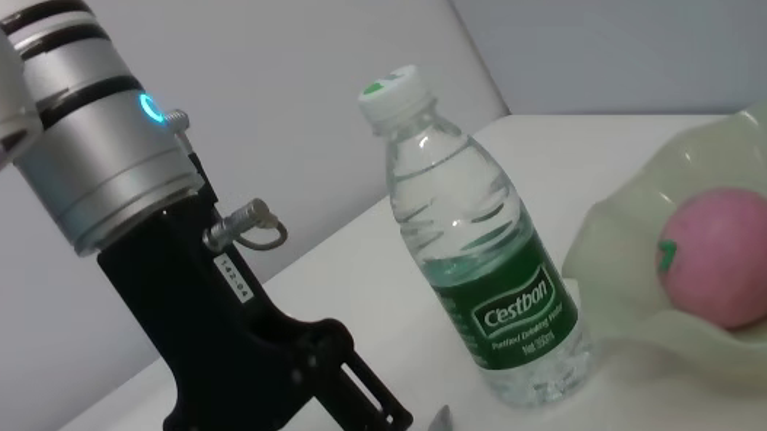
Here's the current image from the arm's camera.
For the sentence 'the white cap at (399, 95) is ___ than the bottle at (476, 248)', which word would give a correct statement, bigger or smaller?
smaller
Measuring distance in pixels from the image's bottom edge, which of the white cap at (399, 95) or the bottle at (476, 248) is closer?
the bottle
If a scanner read this picture from top to bottom, which of the white cap at (399, 95) or the bottle at (476, 248) would get scanned first?
the white cap
